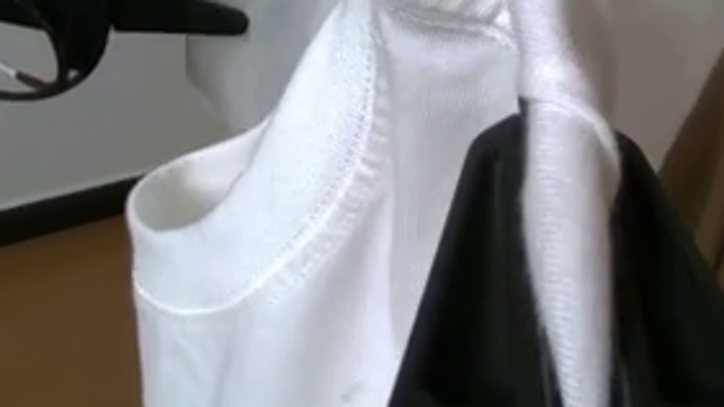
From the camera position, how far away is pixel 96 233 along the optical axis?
193.9cm

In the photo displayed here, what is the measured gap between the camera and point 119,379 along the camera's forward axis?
162.0 cm

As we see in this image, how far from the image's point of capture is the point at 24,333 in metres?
1.698

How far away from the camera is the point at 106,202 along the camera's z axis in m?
1.943

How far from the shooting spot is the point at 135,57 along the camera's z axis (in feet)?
5.797
